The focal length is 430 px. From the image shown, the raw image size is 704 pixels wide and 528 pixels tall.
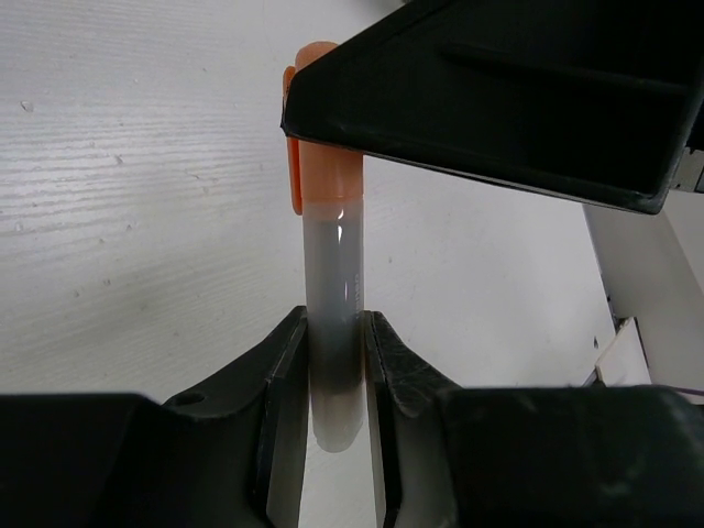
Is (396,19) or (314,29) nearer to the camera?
(396,19)

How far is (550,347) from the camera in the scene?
1.630 feet

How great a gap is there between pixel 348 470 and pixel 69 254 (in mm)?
204

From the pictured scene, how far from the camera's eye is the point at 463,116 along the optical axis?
0.090 metres

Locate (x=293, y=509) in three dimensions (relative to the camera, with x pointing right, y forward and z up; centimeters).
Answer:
(-1.6, 11.2, -6.3)

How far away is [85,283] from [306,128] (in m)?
0.157

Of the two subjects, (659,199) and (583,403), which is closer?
(583,403)

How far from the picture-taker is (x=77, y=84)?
0.672 feet

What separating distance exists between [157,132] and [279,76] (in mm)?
101

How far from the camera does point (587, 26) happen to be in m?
0.088

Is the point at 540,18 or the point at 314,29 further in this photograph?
the point at 314,29

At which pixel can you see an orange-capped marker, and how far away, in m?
(331, 286), 0.119 m

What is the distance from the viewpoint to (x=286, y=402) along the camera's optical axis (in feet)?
0.326

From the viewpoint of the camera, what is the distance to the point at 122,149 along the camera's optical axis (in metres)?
0.214

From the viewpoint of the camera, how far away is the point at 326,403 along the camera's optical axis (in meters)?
0.129

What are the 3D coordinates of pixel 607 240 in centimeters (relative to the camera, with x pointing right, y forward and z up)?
(41.5, 70.2, 4.9)

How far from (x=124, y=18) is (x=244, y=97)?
2.85 inches

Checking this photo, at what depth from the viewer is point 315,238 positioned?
11.7 cm
